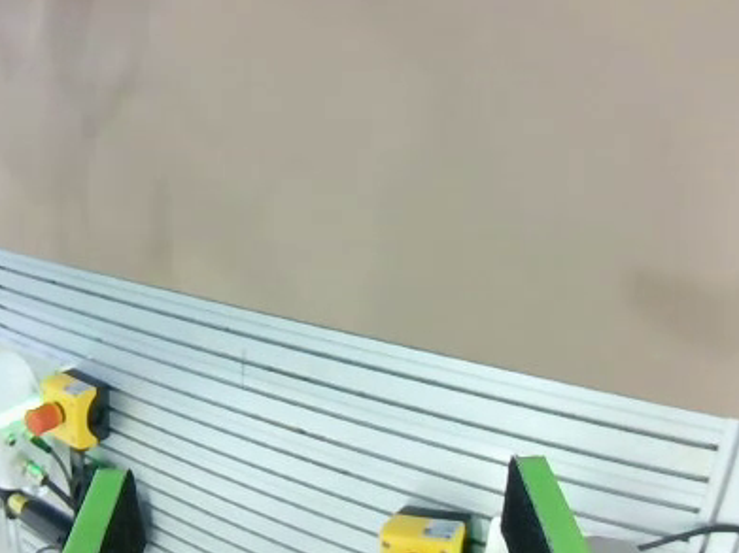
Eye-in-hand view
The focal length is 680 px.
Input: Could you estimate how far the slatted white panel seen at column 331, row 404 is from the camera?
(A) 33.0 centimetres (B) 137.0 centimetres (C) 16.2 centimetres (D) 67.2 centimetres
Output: (D) 67.2 centimetres
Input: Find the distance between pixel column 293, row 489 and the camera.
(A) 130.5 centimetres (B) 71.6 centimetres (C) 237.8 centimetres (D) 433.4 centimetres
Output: (B) 71.6 centimetres
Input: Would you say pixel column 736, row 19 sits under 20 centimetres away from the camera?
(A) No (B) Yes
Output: (A) No
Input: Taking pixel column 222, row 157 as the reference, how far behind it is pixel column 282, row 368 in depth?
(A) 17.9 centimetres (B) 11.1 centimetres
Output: (A) 17.9 centimetres
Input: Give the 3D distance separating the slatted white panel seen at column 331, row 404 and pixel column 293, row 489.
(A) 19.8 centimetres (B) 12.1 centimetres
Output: (B) 12.1 centimetres
